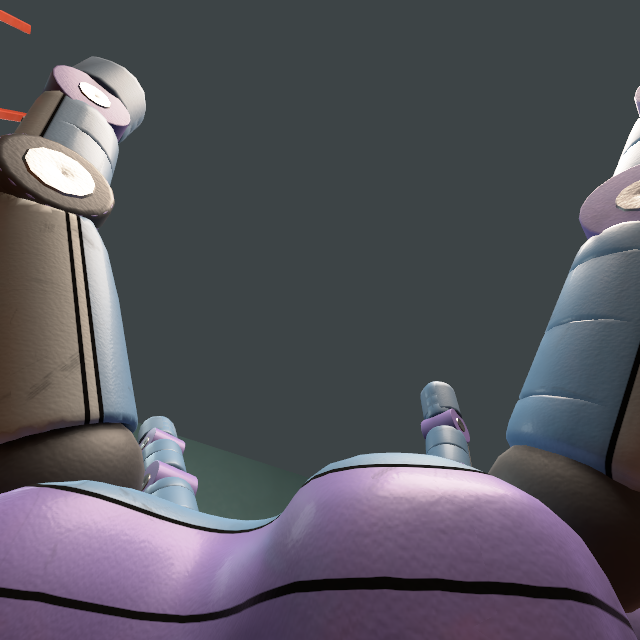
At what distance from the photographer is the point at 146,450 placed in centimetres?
18.0

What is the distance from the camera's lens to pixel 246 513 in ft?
7.226

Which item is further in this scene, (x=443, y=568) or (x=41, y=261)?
(x=41, y=261)

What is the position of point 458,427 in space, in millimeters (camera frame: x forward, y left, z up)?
(186, -77, -60)

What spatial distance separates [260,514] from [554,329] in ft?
8.447

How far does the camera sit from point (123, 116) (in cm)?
10.1

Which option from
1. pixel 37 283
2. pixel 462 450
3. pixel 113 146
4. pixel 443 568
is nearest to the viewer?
pixel 443 568

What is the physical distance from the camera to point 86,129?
0.278 ft

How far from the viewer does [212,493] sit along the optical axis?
2.211 metres

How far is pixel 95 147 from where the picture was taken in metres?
0.085

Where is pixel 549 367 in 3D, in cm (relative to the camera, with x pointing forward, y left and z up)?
(5.8, -4.0, -0.8)

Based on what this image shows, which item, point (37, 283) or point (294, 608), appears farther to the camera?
point (37, 283)

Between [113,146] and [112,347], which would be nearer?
[112,347]

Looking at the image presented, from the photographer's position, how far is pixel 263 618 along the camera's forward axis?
2.8 centimetres

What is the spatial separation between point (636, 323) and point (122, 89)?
0.476 feet

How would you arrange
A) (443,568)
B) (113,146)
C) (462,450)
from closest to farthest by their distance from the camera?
1. (443,568)
2. (113,146)
3. (462,450)

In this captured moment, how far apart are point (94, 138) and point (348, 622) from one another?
0.362ft

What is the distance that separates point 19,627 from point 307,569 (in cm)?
2.9

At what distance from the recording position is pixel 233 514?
2.156 meters

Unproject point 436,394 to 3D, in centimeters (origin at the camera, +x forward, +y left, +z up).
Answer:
(20.7, -7.2, -4.6)

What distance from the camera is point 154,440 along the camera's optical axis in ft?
0.612

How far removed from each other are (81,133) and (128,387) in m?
0.067

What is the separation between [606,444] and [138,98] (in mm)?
154
